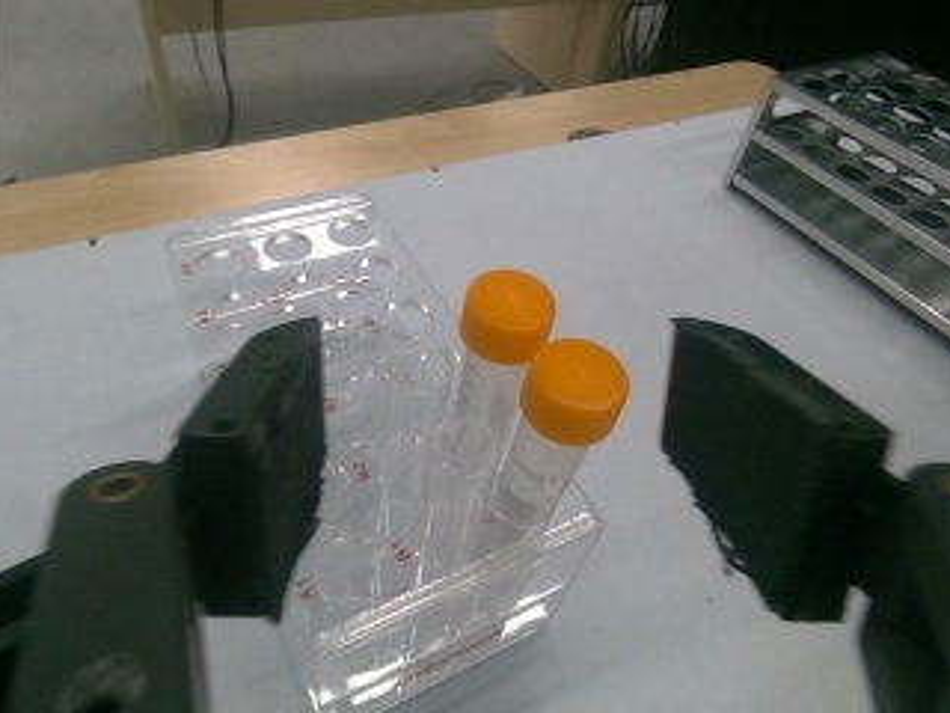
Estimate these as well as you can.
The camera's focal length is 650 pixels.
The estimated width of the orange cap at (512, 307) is 2.0 cm.
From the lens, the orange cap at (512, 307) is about 14.3 cm away.
